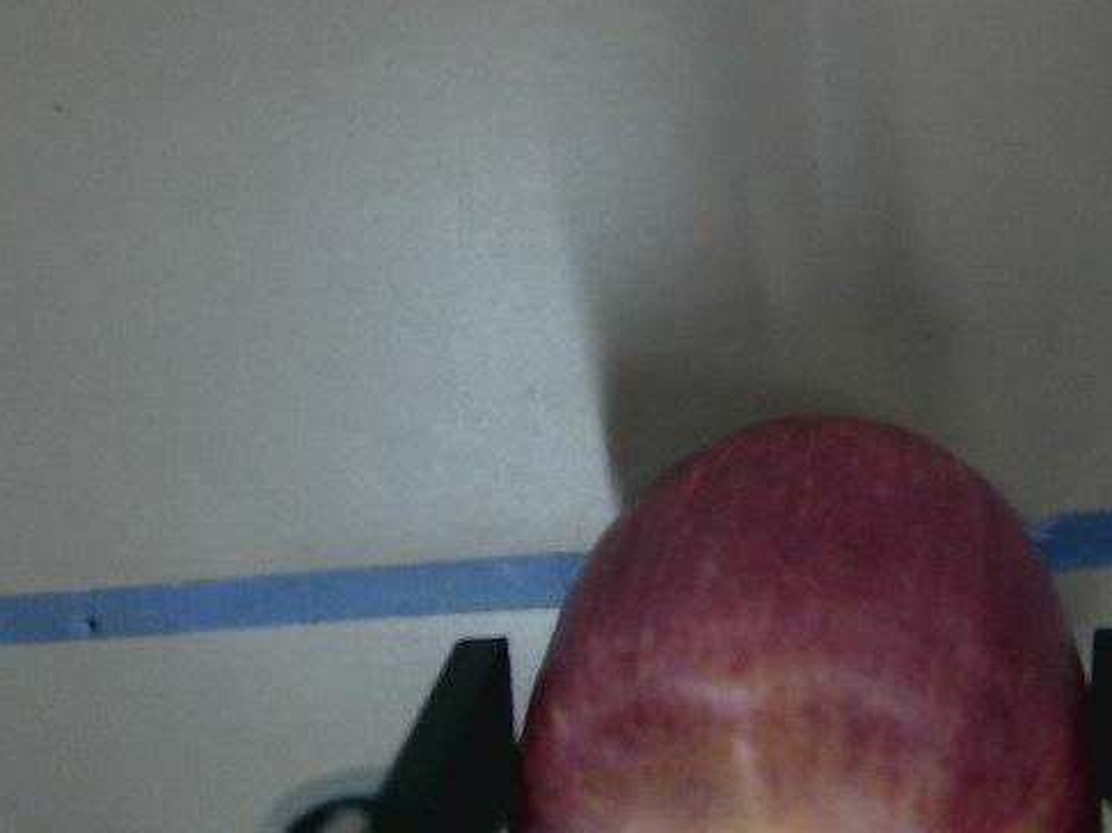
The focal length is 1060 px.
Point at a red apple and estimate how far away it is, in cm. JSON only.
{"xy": [815, 639], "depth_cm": 13.0}
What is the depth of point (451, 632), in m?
0.18
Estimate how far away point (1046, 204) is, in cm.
15.3
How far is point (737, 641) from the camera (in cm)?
13.1
